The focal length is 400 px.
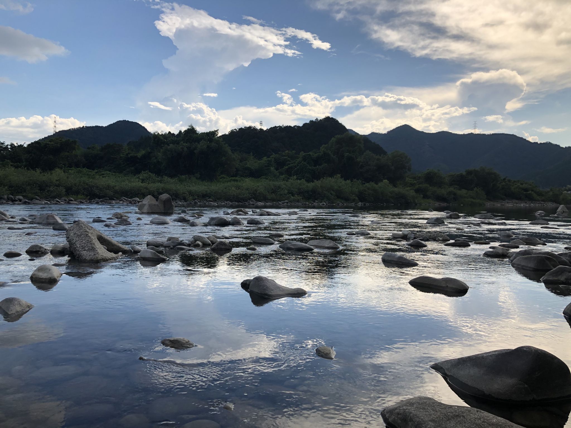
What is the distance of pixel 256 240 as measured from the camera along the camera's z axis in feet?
41.4

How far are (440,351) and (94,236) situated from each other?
26.2ft

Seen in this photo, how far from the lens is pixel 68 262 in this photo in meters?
8.46

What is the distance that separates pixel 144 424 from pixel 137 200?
38813mm

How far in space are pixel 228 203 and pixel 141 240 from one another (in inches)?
1293

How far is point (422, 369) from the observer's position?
3.63 meters

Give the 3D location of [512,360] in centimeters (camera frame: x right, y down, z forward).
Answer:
(191, 123, 340)

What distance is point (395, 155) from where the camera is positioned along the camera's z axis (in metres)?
78.0

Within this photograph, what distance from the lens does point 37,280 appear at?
664 cm

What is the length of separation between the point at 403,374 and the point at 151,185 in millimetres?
43989

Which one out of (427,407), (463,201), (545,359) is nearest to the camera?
(427,407)

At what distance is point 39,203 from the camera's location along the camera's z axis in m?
31.6

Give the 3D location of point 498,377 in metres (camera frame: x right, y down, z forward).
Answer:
(1.75, 1.34, 3.32)

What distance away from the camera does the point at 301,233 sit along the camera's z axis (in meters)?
15.8

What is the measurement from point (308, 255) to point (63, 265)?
219 inches

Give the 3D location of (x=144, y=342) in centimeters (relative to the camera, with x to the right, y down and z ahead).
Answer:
(-143, 131, 410)

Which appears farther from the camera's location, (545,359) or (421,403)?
(545,359)

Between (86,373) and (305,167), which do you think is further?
(305,167)

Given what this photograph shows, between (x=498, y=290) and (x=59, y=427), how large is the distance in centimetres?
654

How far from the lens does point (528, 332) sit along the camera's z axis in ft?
15.4

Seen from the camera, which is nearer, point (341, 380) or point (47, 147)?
point (341, 380)

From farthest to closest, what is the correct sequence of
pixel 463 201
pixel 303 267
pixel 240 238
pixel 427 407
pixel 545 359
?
pixel 463 201 → pixel 240 238 → pixel 303 267 → pixel 545 359 → pixel 427 407

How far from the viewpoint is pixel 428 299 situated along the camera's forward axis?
20.1 ft
